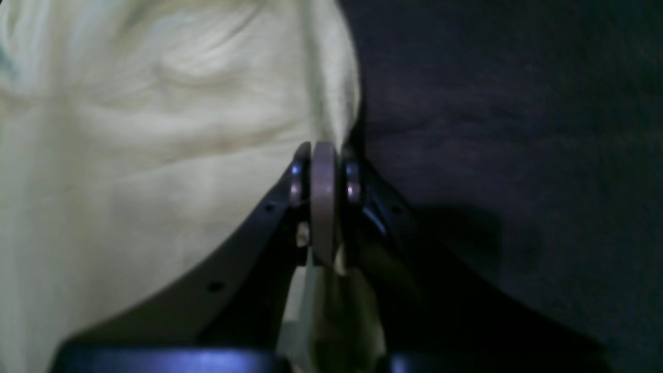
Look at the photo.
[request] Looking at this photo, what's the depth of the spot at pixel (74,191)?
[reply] 154 mm
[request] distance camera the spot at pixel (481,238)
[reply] 117 mm
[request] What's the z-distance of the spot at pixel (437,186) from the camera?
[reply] 120 mm
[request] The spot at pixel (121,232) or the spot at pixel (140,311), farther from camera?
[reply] The spot at pixel (121,232)
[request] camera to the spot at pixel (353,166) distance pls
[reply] 96 mm
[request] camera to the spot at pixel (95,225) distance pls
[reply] 152 mm
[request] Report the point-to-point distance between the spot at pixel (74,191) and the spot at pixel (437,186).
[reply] 189 mm
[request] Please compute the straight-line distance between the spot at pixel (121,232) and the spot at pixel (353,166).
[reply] 132 mm
